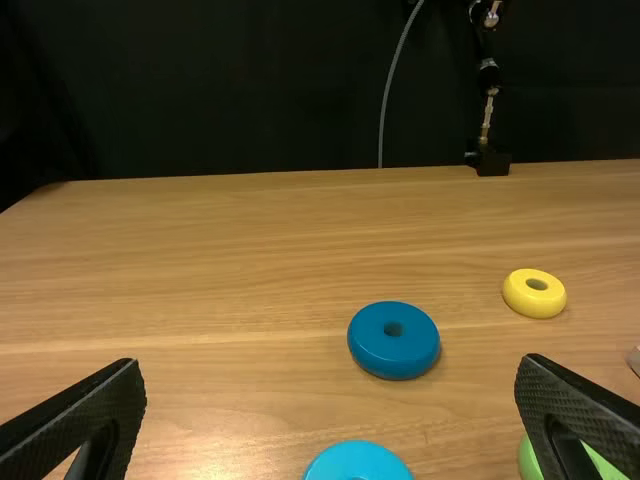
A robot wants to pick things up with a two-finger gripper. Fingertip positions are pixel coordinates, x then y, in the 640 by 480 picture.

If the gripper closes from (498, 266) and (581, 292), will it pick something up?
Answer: No

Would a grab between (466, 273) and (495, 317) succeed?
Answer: No

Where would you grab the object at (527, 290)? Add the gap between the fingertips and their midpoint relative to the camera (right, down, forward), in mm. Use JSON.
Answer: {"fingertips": [[489, 286], [578, 314]], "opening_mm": 70, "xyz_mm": [177, 52, 329]}

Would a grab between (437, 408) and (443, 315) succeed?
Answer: No

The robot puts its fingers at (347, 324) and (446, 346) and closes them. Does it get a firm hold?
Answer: Yes

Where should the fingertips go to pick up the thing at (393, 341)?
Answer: [[334, 337], [452, 353]]

